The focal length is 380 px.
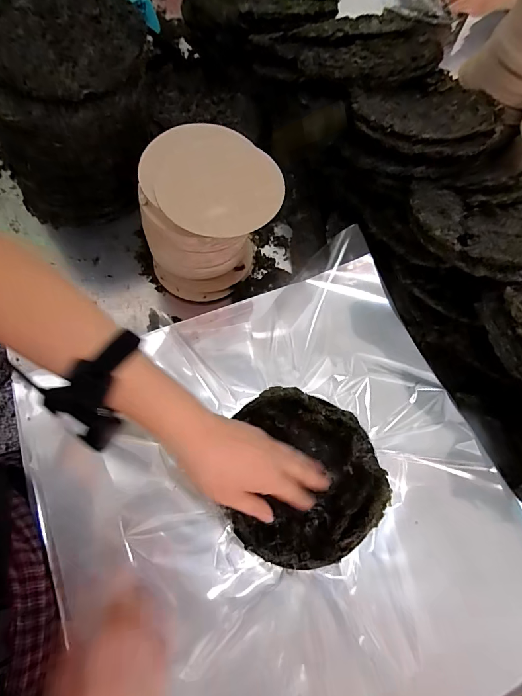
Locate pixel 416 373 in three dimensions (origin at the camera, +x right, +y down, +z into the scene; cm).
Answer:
(16.9, 2.8, 43.0)

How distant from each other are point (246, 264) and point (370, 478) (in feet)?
1.10

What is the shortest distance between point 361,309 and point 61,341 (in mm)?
394

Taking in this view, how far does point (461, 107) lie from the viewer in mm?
514

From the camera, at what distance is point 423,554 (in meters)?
0.42

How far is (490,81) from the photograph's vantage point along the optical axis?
23.55 inches

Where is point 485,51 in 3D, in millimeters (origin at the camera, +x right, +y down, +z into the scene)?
(327, -440, 588)

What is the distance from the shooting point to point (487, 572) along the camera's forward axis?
416 mm

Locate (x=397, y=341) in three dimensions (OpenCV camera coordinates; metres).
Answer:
(0.182, -0.008, 0.526)

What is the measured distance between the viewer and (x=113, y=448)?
1.269 feet

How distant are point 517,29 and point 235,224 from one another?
1.610ft

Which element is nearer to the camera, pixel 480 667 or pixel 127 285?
pixel 480 667

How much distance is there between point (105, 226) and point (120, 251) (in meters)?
0.06

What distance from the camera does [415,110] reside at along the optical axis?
498mm

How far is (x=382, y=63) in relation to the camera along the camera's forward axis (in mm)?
496

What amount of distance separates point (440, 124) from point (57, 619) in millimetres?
712

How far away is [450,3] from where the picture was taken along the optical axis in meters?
0.81

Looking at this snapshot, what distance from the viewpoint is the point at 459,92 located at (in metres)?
0.53

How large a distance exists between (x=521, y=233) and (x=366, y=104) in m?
0.25

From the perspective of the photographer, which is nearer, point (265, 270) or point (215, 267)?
point (215, 267)

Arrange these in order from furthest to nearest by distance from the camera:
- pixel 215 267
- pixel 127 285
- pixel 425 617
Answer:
1. pixel 127 285
2. pixel 215 267
3. pixel 425 617

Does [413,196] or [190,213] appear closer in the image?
[190,213]

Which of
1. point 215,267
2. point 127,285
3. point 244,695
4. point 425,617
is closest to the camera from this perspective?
point 244,695
